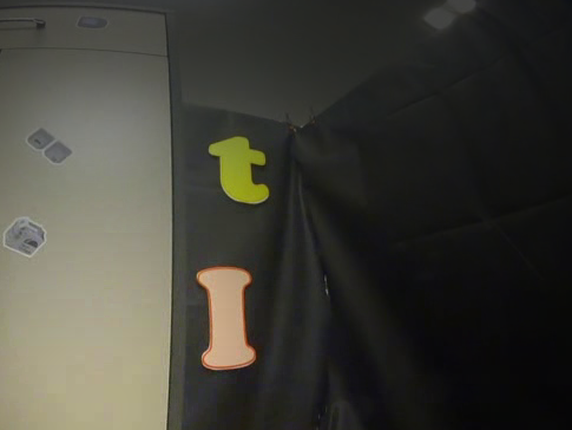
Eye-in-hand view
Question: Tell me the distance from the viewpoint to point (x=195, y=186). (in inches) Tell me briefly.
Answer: Point (x=195, y=186) is at a depth of 37.9 in.

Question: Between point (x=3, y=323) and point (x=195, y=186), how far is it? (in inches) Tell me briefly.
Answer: Point (x=195, y=186) and point (x=3, y=323) sit about 28.3 in from each other.

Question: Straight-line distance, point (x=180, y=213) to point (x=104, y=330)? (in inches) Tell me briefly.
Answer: The segment joining point (x=180, y=213) and point (x=104, y=330) has a length of 6.4 in.

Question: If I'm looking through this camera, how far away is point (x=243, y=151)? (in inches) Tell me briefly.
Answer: The range from the camera to point (x=243, y=151) is 42.2 in.

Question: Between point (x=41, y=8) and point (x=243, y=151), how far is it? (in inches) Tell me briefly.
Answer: Between point (x=243, y=151) and point (x=41, y=8), the distance is 27.1 in.

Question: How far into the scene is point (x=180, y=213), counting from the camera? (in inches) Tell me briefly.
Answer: Looking through the camera, point (x=180, y=213) is about 15.8 in away.

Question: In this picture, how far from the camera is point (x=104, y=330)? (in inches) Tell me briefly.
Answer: The distance between the lens and point (x=104, y=330) is 12.6 in.

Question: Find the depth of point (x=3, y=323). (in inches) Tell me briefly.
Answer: Seen from the camera, point (x=3, y=323) lies at a depth of 10.7 in.

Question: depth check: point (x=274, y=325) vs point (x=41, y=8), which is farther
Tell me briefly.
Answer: Of point (x=274, y=325) and point (x=41, y=8), the one with the larger depth is point (x=274, y=325).

